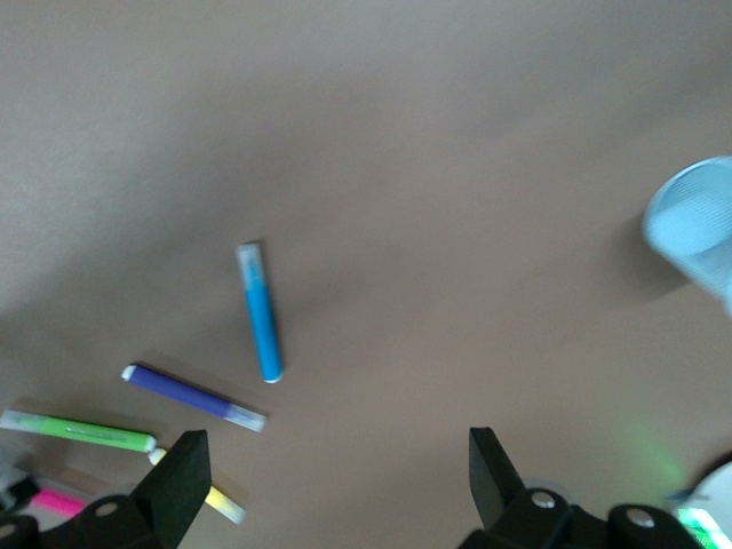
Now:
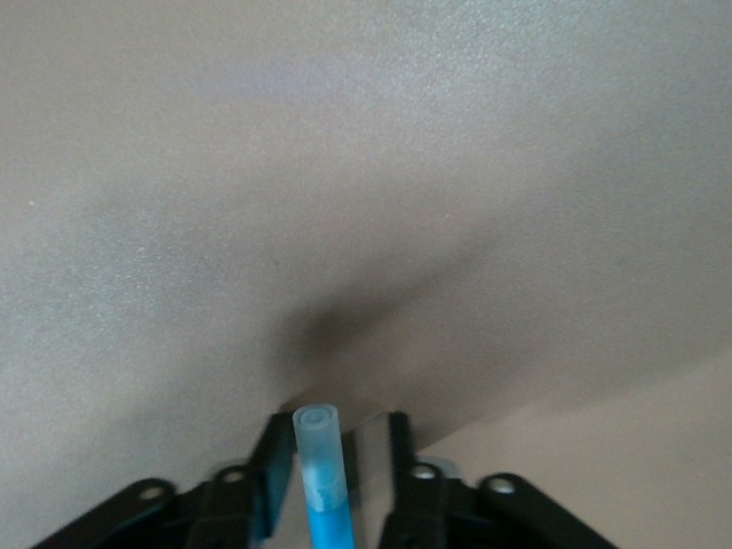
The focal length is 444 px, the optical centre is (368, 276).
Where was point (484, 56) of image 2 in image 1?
[314, 84]
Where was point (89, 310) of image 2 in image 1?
[140, 193]
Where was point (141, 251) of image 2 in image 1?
[164, 165]
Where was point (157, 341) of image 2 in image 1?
[173, 208]
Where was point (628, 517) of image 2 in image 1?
[398, 295]
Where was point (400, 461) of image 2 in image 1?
on the gripper
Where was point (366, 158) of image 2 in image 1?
[265, 126]
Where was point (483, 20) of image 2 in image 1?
[312, 68]
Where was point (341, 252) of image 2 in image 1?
[256, 168]
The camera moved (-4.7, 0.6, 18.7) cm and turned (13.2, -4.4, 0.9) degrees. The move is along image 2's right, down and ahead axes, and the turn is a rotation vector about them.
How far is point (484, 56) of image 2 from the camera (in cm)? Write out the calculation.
Same point in image 1: (314, 84)
Lens distortion: small
Corrected for the turn = (314, 84) rotated by (-13.2, 4.4, -0.9) degrees = (349, 198)
Shift in y = 198 − 56 = 142 px
Pixels from centre = 198 − 276 = -78 px
Depth = (focal length × move down − pixels from centre × move ahead) / shift = (444 × 0.6 − (-78) × 18.7) / 142 = (266.4 − (-1458.6)) / 142 = 1725 / 142 = 12.1 cm
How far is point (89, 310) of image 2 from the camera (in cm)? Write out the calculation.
Same point in image 1: (140, 193)
Lens distortion: small
Corrected for the turn = (140, 193) rotated by (-13.2, 4.4, -0.9) degrees = (184, 301)
Shift in x = 184 − 89 = 95 px
Pixels from centre = 184 − 368 = -184 px
Depth = (focal length × move right − pixels from centre × move ahead) / shift = (444 × (-4.7) − (-184) × 18.7) / 95 = (-2086.8 − (-3440.8)) / 95 = 1354 / 95 = 14.3 cm
